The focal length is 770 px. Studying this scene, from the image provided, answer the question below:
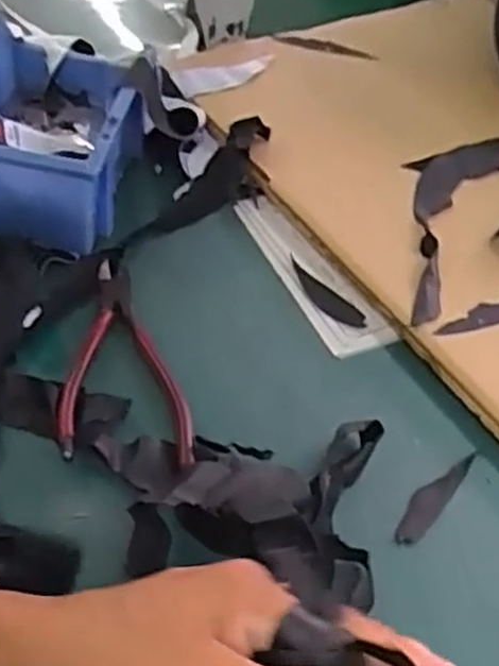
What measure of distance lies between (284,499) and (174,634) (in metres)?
0.153

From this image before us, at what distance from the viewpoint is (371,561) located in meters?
0.410

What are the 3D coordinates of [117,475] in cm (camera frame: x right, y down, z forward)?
(-7.3, 7.9, 41.4)

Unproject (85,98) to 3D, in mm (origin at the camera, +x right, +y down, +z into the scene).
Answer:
(-128, -177, 614)

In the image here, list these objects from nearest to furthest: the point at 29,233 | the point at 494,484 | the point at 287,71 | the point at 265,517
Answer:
1. the point at 265,517
2. the point at 494,484
3. the point at 29,233
4. the point at 287,71

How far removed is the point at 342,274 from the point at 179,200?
0.428 feet

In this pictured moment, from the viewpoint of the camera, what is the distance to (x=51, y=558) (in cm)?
29.3

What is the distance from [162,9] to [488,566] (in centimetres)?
57.1

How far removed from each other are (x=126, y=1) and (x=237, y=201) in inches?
11.53

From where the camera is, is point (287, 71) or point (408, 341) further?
point (287, 71)

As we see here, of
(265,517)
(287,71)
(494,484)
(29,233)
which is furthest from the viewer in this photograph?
(287,71)

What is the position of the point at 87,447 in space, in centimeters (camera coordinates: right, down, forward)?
(-8.9, 6.4, 41.5)

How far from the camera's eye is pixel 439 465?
1.508 feet

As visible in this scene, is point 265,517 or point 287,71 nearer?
point 265,517

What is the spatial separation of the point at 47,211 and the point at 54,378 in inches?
4.31

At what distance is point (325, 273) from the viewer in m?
0.546

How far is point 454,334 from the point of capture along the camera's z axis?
20.32 inches

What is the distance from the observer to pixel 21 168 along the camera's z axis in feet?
1.546

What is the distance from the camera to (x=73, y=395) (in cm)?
43.5

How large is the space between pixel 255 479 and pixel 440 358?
176 mm

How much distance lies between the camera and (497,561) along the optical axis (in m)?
0.428

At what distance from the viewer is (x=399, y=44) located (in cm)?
73.2
